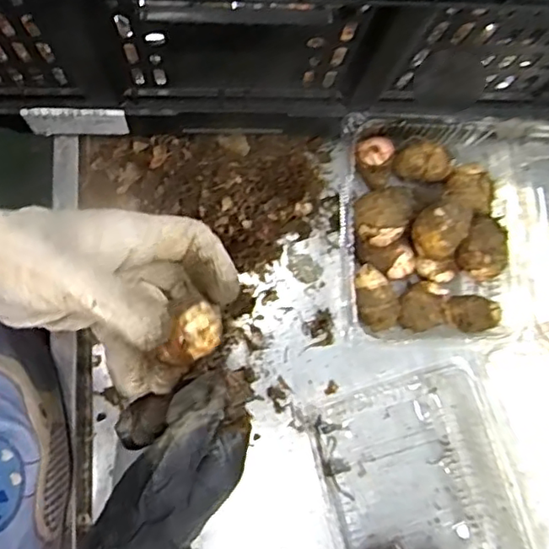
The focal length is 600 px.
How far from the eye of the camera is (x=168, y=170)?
0.460 metres

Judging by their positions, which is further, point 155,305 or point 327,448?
point 327,448

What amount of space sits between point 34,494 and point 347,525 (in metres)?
0.233

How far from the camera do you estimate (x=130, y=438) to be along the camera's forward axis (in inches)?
12.77

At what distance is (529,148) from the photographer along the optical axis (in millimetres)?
505

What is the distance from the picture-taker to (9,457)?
1.169 ft

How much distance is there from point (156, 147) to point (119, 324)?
21.9 centimetres

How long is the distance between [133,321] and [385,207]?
0.218 metres

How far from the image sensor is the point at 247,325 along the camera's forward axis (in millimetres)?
483

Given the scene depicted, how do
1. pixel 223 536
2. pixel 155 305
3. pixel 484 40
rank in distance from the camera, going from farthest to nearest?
pixel 223 536 > pixel 484 40 > pixel 155 305

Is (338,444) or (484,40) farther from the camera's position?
(338,444)

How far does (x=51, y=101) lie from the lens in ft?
1.371

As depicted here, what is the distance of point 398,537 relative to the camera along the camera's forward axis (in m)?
0.472

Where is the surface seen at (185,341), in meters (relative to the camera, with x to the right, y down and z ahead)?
(-0.044, 0.032, 0.295)

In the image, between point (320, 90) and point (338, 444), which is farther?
point (338, 444)

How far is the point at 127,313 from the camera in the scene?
0.937 ft

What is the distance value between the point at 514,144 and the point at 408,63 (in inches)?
6.27

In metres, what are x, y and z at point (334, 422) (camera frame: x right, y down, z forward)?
(0.045, 0.112, 0.475)

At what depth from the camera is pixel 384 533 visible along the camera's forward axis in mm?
472

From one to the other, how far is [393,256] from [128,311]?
23.6 cm

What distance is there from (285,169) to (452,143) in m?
0.139

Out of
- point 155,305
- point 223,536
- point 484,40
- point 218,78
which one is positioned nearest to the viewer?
point 155,305

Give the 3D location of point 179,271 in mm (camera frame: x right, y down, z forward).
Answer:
(-54, -2, 334)
